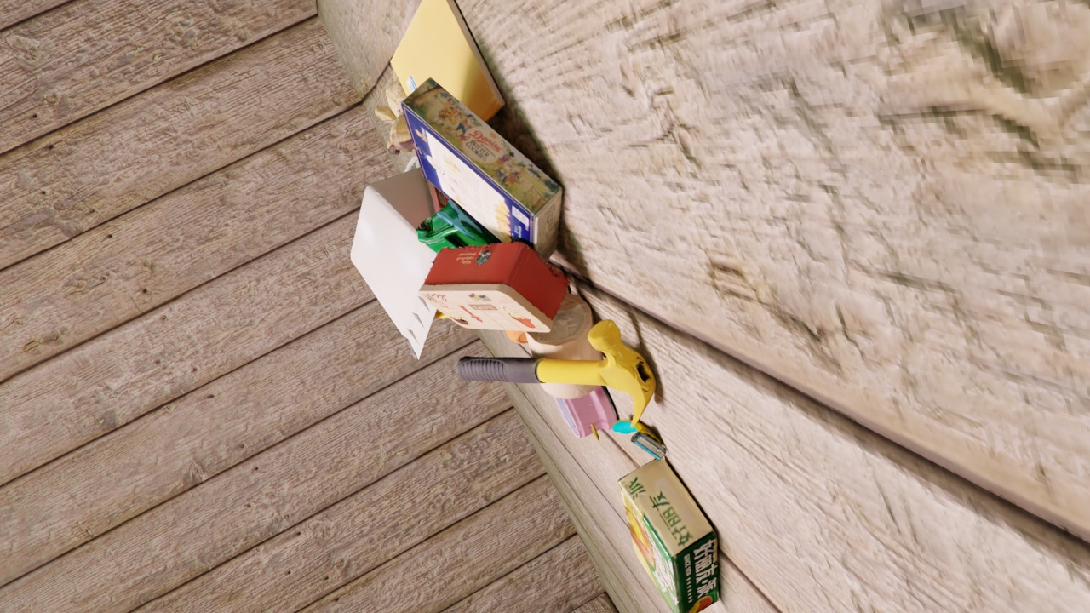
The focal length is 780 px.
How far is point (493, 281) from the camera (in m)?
0.838
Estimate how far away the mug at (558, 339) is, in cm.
93.0
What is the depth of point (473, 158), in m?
0.810
